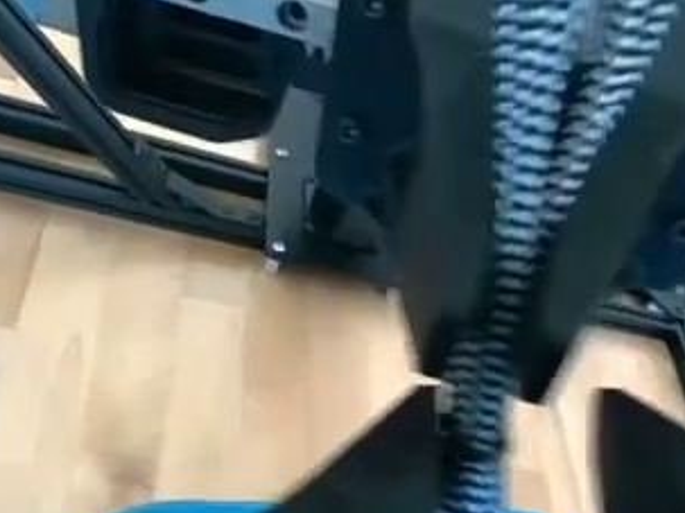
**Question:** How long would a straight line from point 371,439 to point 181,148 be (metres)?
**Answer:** 0.549m

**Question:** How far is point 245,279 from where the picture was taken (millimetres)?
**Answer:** 569mm

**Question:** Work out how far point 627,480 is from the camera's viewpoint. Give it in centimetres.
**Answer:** 8.2cm

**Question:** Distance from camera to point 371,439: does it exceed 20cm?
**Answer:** Nope

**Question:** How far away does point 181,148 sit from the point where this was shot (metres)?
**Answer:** 0.607m

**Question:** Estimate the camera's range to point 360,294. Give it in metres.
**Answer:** 0.602m

